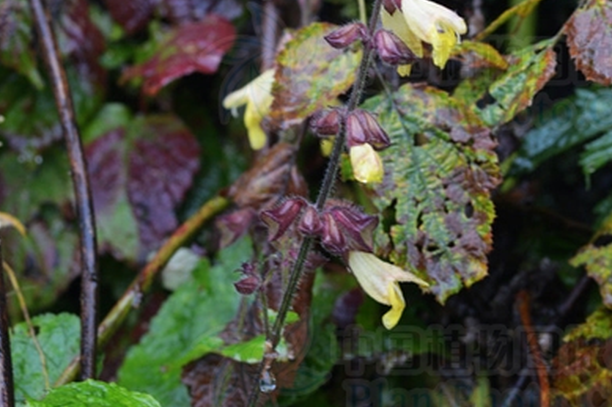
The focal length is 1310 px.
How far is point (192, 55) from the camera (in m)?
0.691
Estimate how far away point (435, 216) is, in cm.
53.7
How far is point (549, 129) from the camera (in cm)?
63.0
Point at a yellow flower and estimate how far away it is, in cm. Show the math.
Location: (427, 27)
Endpoints: (383, 13), (457, 40)
Size in the image = √((457 − 383)² + (40 − 13)²) = 79 px
True size ≈ 3.0 cm
Depth = focal length × true size ÷ size in the image = 1310 × 3.0 ÷ 79 = 49.7 cm
